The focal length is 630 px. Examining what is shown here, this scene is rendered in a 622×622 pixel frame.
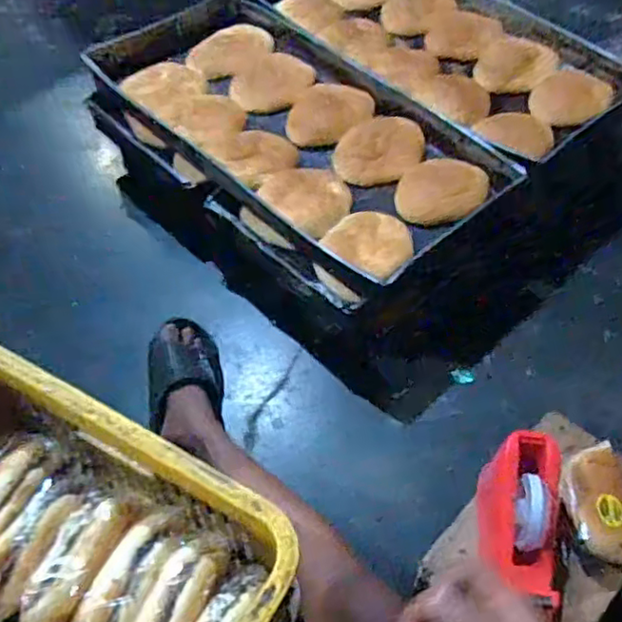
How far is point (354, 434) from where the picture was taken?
966 mm

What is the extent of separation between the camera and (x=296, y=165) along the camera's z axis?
1.142 m

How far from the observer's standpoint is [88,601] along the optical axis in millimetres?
492

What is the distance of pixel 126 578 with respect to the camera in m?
0.508

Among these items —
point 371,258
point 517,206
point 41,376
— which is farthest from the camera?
point 517,206

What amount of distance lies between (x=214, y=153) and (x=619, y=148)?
0.706 m

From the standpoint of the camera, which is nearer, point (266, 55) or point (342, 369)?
point (342, 369)

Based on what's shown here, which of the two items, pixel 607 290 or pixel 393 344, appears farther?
pixel 607 290

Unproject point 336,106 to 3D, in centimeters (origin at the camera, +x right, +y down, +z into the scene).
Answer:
(4.9, -37.7, 121.8)

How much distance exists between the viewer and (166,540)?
0.529m

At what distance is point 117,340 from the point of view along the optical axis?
52.97 inches

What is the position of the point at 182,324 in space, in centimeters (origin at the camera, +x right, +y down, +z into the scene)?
(-19.9, 2.4, 99.7)

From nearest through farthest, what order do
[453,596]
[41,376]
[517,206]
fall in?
[453,596]
[41,376]
[517,206]

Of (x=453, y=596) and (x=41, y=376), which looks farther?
(x=41, y=376)

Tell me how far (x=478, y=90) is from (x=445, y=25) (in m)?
0.201

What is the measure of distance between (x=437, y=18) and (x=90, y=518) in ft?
4.063

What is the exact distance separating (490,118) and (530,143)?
10.4cm

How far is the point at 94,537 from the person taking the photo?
537 mm

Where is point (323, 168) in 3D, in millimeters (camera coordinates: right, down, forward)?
(24, -246, 1133)

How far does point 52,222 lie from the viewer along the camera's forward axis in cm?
137.1

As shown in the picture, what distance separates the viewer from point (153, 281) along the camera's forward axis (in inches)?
53.01

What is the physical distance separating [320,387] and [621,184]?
64.6 cm

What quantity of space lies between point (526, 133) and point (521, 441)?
689 millimetres
